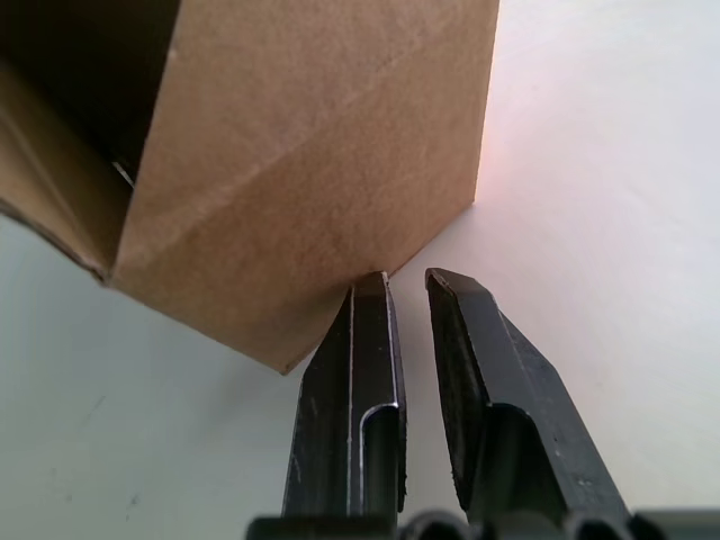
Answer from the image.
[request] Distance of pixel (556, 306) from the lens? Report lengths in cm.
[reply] 10.8 centimetres
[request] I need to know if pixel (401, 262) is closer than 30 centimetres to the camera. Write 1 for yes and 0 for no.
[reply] 1
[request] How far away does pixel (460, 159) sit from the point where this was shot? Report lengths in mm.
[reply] 95 millimetres
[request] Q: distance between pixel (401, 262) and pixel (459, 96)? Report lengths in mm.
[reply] 45 millimetres
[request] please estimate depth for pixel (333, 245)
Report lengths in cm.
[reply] 7.9 centimetres
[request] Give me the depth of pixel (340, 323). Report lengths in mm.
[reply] 71 millimetres
